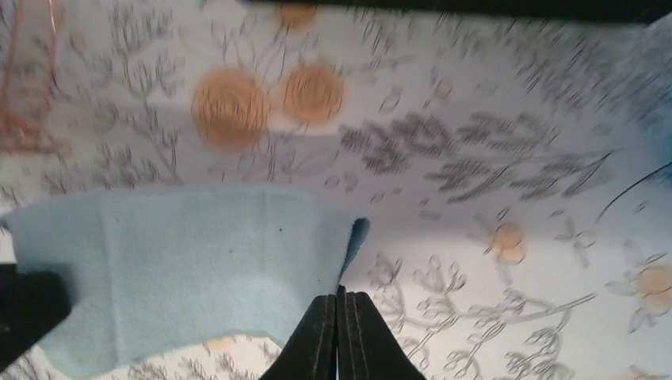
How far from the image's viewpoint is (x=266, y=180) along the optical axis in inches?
6.27

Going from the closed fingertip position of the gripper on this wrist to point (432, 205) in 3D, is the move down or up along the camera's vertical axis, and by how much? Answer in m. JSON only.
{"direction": "up", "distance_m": 0.029}

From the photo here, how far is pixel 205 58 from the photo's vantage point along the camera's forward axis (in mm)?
159

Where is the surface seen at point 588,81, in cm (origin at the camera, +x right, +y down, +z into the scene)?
(9.8, -4.4, 13.2)

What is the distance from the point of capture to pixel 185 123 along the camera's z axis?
16.4 centimetres

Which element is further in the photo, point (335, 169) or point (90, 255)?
point (335, 169)

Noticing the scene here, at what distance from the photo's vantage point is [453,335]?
0.15 metres

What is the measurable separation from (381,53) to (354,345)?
121 mm

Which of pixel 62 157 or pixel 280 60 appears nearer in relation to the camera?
pixel 280 60

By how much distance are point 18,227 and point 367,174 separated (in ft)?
0.40

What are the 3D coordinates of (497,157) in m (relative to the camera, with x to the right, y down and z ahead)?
(0.066, -0.015, 0.140)

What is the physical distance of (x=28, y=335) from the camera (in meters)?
0.10

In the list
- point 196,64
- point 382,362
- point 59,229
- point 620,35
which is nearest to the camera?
point 382,362

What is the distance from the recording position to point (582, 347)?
5.53 inches

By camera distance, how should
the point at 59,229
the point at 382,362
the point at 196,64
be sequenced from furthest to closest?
1. the point at 196,64
2. the point at 59,229
3. the point at 382,362

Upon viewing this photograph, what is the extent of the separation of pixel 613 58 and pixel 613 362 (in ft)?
0.40

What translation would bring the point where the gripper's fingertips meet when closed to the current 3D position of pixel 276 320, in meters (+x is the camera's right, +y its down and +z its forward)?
(-0.027, 0.018, 0.042)

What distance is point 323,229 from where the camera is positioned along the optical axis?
0.12m

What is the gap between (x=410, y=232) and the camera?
5.87 inches

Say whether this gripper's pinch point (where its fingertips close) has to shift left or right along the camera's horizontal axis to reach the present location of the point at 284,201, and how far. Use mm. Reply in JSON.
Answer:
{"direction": "left", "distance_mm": 22}

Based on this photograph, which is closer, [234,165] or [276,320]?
[276,320]

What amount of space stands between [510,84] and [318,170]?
87mm

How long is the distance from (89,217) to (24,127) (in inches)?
4.94

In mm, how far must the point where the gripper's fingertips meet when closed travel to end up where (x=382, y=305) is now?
64

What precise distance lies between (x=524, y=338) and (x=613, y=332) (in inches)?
1.35

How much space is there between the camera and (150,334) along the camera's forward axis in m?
0.13

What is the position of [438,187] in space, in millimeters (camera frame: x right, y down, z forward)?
(43, -3, 145)
